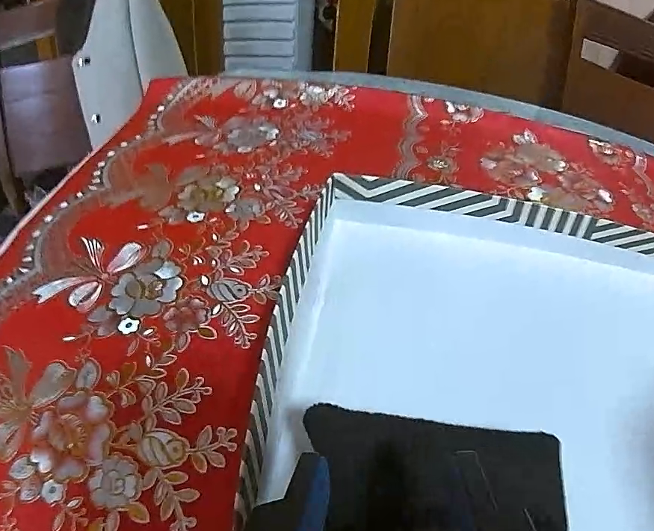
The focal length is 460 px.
0.2 m: is the striped box at column 464, row 202 farther than that from the camera? (yes/no)
Yes
Who's closer to the camera, the spot at pixel column 619, row 237 or the spot at pixel column 208, row 140?
The spot at pixel column 619, row 237 sits closer.
Where along the depth axis is the spot at pixel column 116, row 84, counting from the camera?
0.778 m.
